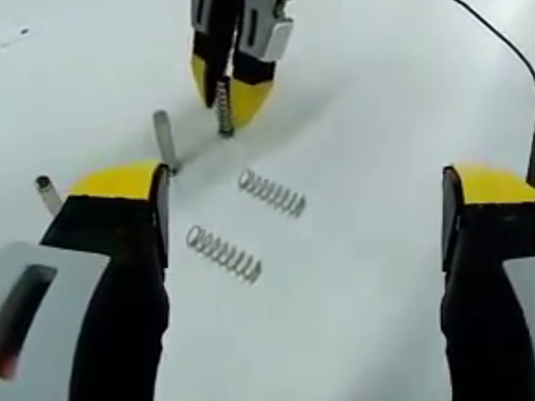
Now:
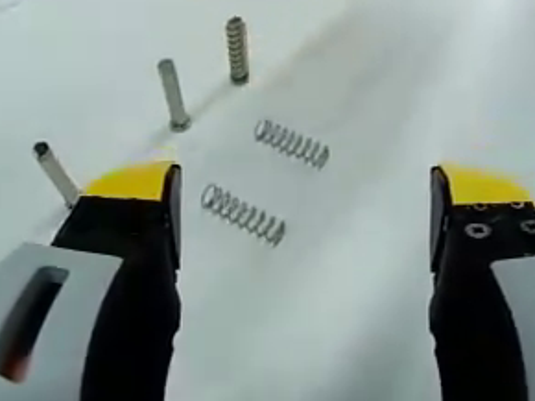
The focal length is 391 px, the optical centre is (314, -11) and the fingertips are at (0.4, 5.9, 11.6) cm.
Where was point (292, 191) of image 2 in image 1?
[270, 235]
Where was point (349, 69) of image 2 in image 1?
[331, 128]
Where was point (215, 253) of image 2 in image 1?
[199, 287]
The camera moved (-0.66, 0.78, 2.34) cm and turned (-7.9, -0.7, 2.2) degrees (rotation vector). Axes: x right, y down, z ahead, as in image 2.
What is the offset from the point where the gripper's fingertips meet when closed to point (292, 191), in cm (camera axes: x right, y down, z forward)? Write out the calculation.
In image 1: (270, 235)
Lens distortion: too large to triangulate
Estimated depth: about 22.1 cm
Right of the camera: about -1.4 cm
Down from the camera: about 12.6 cm
From the fingertips = (right, down, depth) - fingertips = (-1.4, 12.6, 22.1) - (0.4, 5.9, 11.6) = (-1.8, 6.7, 10.5) cm
Between the fingers? no
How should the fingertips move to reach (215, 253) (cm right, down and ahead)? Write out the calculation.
In image 1: (199, 287)
Lens distortion: too large to triangulate
Estimated depth: about 17.8 cm
Right of the camera: about -5.5 cm
Down from the camera: about 14.8 cm
From the fingertips = (right, down, depth) - fingertips = (-5.5, 14.8, 17.8) - (0.4, 5.9, 11.6) = (-5.9, 8.9, 6.2) cm
Between the fingers? no
